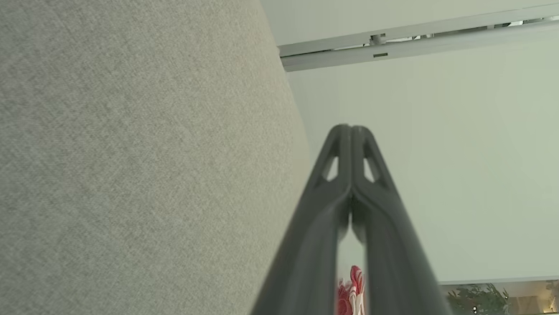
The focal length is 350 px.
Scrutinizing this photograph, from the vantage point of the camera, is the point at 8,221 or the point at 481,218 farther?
the point at 481,218

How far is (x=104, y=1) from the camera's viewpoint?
7.76 inches

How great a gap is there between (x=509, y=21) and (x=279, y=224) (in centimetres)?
64.9

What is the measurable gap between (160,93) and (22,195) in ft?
0.317

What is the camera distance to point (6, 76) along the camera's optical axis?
155 mm

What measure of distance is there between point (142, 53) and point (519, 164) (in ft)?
3.341

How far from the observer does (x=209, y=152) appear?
0.282 meters

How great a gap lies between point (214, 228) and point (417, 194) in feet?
3.001

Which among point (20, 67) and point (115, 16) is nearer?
point (20, 67)

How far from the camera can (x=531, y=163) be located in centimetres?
88.4

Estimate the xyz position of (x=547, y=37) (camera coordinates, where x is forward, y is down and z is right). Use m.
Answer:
(0.648, -0.259, 0.582)

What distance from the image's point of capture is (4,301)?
16.1cm

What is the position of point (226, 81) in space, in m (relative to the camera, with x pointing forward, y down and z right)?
(0.311, -0.067, -0.046)

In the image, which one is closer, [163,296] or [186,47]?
[163,296]

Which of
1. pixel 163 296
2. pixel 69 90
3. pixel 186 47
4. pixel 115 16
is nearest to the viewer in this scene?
pixel 69 90

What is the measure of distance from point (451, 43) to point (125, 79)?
73.4 cm

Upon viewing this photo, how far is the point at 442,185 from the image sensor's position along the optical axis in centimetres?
101.5

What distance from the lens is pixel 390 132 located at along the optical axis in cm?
92.8

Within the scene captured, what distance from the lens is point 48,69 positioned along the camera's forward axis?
171 mm

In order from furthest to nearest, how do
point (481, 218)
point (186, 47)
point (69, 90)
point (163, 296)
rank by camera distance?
point (481, 218) > point (186, 47) > point (163, 296) > point (69, 90)

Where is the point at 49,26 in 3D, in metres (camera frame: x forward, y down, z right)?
(0.171, -0.060, -0.106)

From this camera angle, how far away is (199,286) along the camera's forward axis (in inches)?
10.60

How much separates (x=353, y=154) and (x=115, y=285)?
174mm
